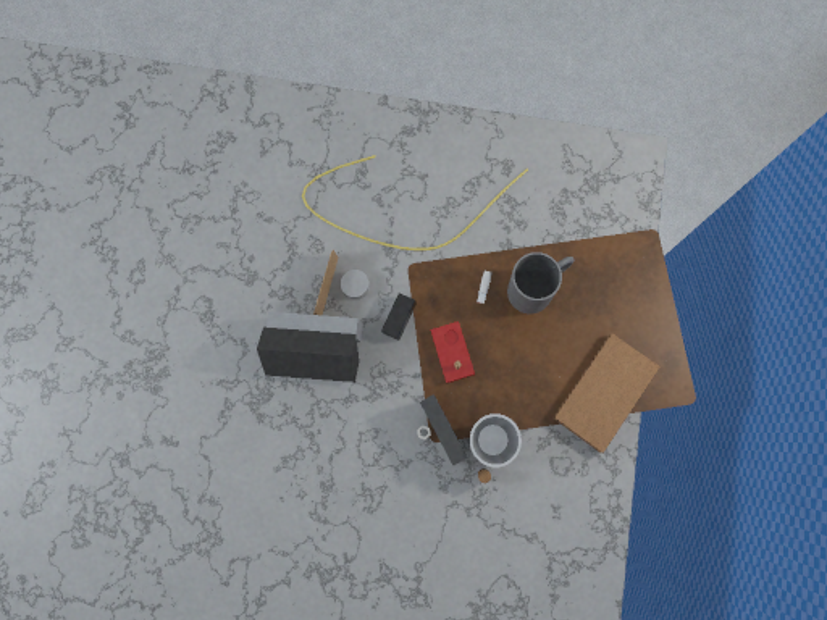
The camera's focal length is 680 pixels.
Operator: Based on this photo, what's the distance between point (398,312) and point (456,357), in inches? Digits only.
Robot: 4.6
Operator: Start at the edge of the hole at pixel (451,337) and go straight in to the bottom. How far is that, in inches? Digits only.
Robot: 0.2
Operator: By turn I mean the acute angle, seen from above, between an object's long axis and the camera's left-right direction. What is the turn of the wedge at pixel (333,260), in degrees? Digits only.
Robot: 76
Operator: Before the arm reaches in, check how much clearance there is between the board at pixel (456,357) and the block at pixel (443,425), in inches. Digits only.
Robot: 1.1
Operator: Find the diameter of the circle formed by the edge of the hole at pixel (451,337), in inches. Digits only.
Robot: 0.9
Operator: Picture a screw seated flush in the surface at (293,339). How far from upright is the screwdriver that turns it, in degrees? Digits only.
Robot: 28
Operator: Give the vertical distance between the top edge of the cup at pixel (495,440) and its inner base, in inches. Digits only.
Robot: 3.1
